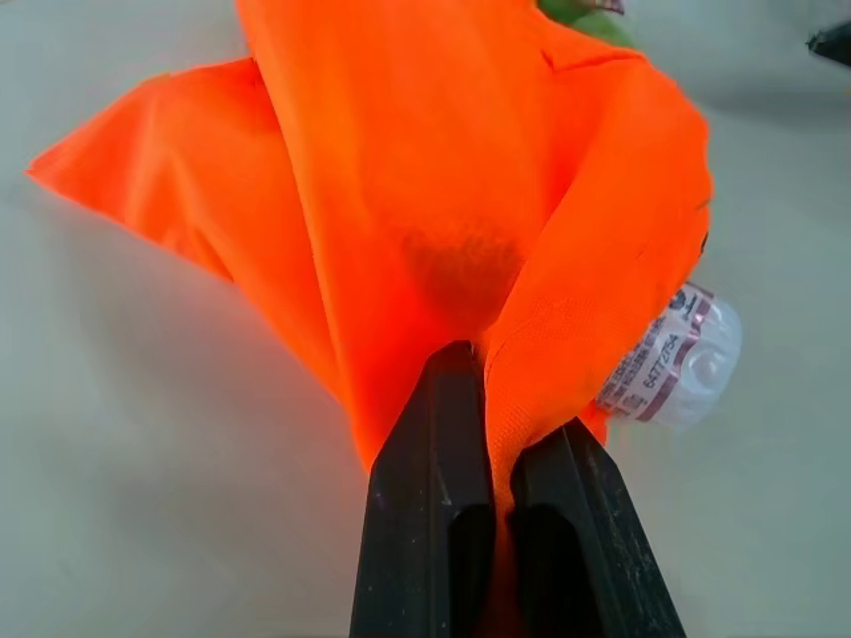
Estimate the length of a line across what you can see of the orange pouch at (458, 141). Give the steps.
Real size ≈ 10.6 cm
Opposite edges: (283, 341), (561, 25)
Size in pixels = √((561 − 283)² + (341 − 25)²) = 421 px
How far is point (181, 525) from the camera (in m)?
0.109
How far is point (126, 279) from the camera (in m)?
0.132
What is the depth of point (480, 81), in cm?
11.7
